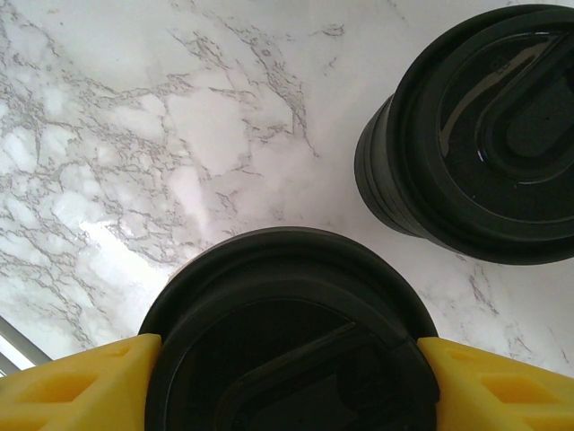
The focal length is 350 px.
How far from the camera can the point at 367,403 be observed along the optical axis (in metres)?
0.08

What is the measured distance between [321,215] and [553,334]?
0.541 feet

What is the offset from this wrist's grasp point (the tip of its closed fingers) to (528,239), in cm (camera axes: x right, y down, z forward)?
(7.5, -3.0, 1.6)

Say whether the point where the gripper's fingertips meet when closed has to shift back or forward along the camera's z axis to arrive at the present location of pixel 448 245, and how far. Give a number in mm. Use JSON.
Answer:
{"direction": "forward", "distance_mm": 31}

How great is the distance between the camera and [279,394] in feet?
0.27

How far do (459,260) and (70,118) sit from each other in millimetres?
261

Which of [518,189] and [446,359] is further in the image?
[518,189]

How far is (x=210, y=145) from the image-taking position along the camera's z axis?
22.0 centimetres

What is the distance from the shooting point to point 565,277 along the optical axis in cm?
22.0

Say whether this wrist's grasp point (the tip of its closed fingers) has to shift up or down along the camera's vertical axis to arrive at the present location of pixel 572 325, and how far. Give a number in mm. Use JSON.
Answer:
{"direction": "down", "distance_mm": 31}

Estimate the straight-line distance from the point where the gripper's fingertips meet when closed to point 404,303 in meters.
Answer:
0.03

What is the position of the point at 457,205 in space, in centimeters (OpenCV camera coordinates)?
(5.5, -0.4, 11.2)

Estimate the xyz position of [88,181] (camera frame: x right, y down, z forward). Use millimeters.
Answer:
(-125, -23, 221)

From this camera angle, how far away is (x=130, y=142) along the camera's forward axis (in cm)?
22.1

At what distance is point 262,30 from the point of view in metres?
0.22

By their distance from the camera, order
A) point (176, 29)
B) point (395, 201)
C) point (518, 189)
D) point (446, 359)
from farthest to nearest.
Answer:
point (176, 29)
point (395, 201)
point (518, 189)
point (446, 359)

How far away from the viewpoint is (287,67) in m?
0.22

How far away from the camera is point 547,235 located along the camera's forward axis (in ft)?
0.35

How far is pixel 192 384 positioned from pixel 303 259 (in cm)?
4.0

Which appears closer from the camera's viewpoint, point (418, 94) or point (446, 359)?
point (446, 359)

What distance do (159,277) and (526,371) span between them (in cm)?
19.9

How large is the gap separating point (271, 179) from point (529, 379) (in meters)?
0.17

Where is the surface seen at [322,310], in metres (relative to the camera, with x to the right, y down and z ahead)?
(0.008, 0.021, 0.082)

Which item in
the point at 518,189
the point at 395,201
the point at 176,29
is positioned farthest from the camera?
the point at 176,29

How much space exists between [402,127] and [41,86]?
22.4 centimetres

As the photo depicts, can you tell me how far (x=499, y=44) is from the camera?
0.11 m

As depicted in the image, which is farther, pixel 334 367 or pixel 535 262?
pixel 535 262
